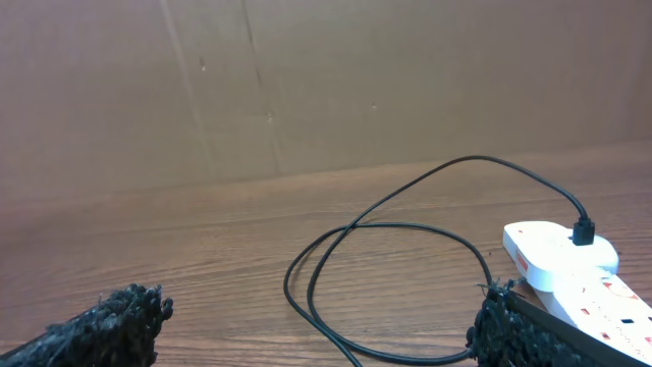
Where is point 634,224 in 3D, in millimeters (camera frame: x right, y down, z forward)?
(353, 49, 372)

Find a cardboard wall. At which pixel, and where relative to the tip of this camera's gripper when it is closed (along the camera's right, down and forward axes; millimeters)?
(305,82), offset (-31, -210, 487)

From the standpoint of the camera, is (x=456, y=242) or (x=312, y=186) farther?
(x=312, y=186)

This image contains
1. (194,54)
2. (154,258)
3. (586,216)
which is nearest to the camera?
(586,216)

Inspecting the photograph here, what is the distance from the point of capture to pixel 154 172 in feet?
2.255

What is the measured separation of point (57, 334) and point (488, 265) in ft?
1.222

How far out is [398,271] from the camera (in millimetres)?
366

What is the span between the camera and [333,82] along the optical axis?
1.890 ft

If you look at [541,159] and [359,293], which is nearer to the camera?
[359,293]

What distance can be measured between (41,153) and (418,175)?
2.539 feet

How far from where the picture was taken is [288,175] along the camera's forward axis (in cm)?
65.6

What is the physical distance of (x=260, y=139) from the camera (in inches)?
24.94

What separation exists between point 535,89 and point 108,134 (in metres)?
0.797

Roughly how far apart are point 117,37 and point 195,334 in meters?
0.537

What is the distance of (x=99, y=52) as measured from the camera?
0.596 metres

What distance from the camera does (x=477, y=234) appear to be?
39.9 cm

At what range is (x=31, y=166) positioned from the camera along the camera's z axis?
2.335ft

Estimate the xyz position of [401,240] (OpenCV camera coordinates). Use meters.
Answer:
(0.099, 0.073, 0.414)
